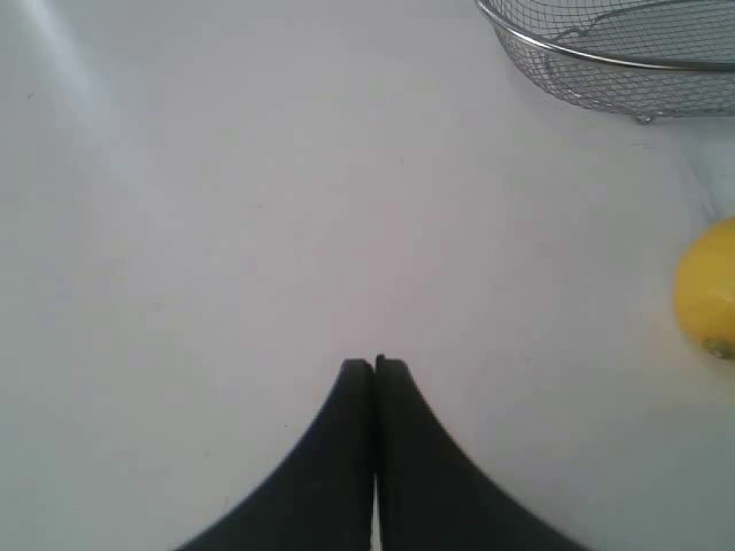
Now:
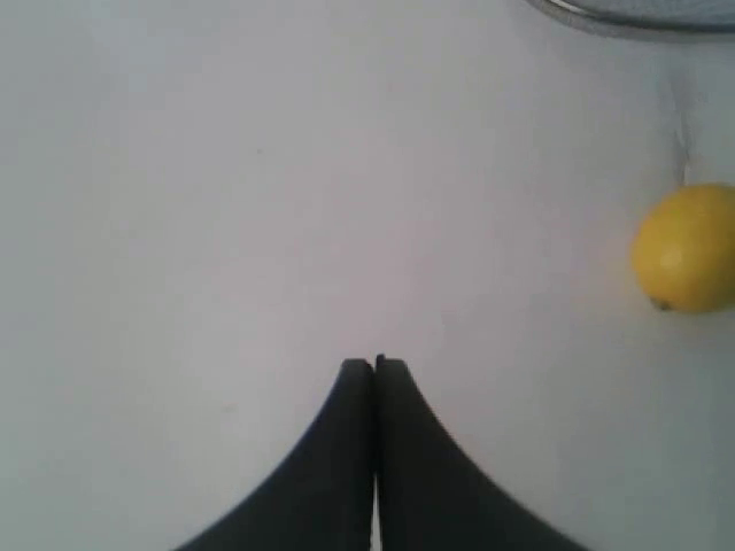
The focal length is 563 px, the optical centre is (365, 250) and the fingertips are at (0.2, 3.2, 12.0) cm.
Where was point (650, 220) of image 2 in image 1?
[690, 254]
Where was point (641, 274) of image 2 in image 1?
[682, 312]
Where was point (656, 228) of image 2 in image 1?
[699, 260]
